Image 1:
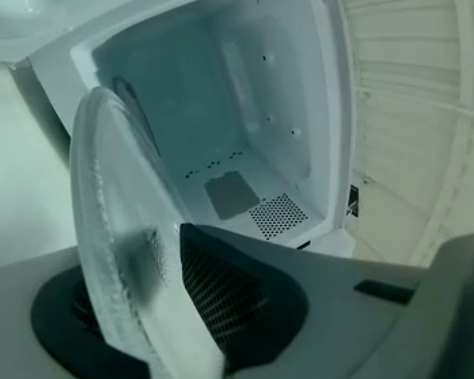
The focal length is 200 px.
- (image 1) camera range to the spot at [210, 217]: 34.1 cm
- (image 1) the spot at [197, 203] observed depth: 37.3 cm
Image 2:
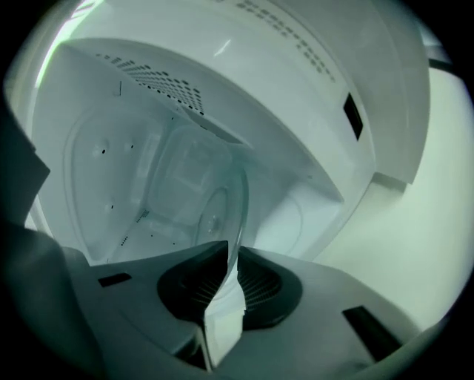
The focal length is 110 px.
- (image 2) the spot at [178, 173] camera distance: 26.7 cm
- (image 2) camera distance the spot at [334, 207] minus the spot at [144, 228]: -18.5 cm
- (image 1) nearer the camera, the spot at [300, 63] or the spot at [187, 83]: The spot at [300, 63]
